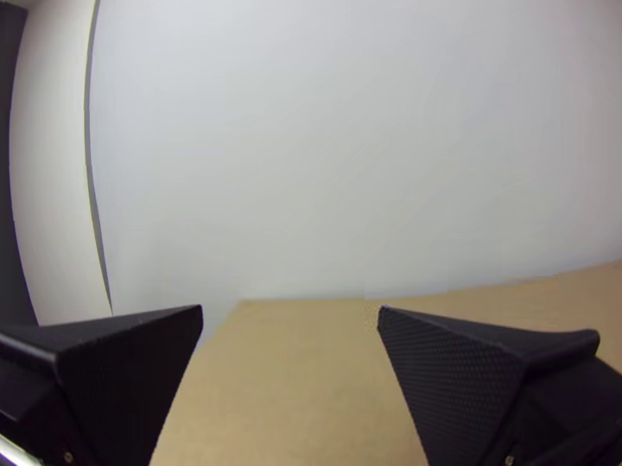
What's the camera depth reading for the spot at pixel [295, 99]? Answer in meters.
Measured from the camera, the spot at pixel [295, 99] is 0.539 meters away.
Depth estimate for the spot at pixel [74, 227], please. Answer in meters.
Along the camera's viewing axis, the spot at pixel [74, 227] is 0.644 meters out.
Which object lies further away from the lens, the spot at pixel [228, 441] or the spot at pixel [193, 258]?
Measured from the camera, the farther of the spot at pixel [228, 441] and the spot at pixel [193, 258] is the spot at pixel [193, 258].
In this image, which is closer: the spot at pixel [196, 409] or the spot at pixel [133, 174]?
Between the spot at pixel [196, 409] and the spot at pixel [133, 174], the one that comes first in depth is the spot at pixel [196, 409].
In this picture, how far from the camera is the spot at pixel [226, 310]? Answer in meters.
Measured from the camera, the spot at pixel [226, 310] is 0.608 meters away.
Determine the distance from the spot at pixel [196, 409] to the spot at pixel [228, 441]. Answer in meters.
Going straight from the spot at pixel [196, 409] to the spot at pixel [228, 441] covers 0.064 meters.
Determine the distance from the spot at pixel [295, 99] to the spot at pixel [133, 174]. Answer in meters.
A straight line from the spot at pixel [295, 99] to the spot at pixel [133, 174] would be 0.407 meters long.
